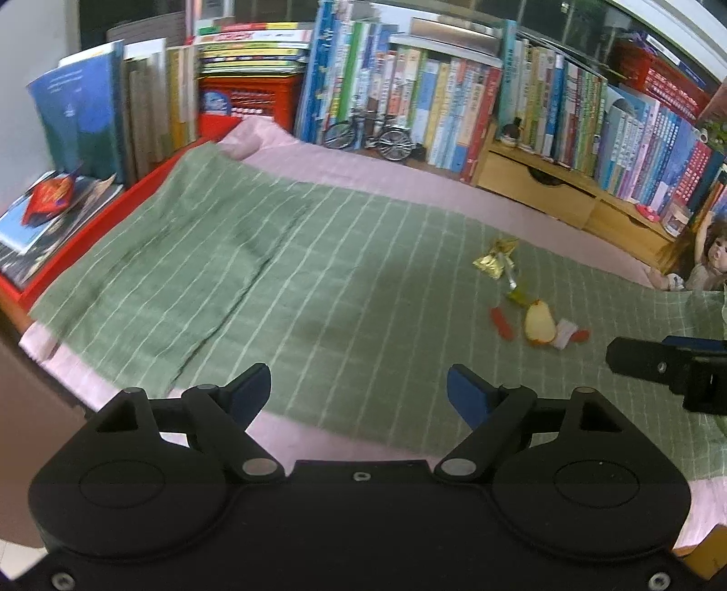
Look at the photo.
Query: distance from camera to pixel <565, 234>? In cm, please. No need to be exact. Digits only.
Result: 54
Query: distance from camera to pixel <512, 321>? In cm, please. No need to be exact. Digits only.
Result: 37
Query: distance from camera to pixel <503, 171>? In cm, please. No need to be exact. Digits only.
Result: 56
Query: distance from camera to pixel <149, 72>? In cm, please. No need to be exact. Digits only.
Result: 41
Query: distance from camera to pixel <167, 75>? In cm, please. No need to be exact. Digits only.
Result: 46
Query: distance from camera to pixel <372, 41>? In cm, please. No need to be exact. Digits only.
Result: 49
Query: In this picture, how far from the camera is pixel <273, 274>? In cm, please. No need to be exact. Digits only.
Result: 37
